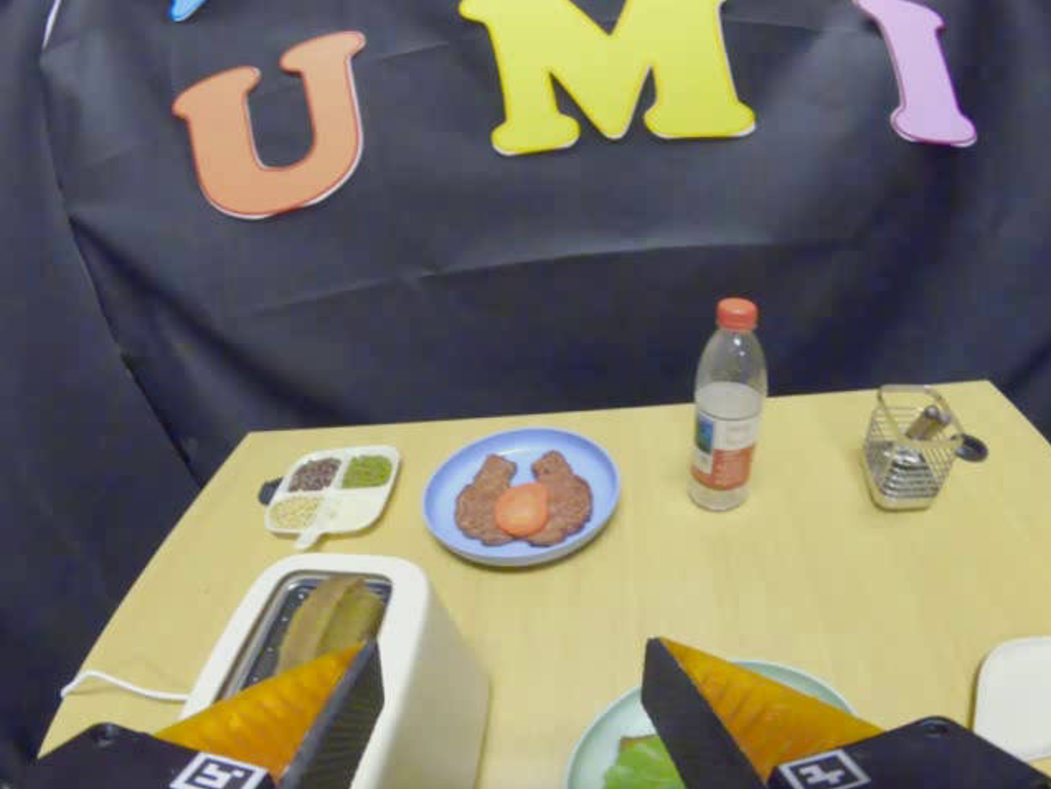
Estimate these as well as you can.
Find the true width of the blue plate located at x=520, y=444. Reply in plain English.
The true width of the blue plate located at x=520, y=444 is 0.205 m.
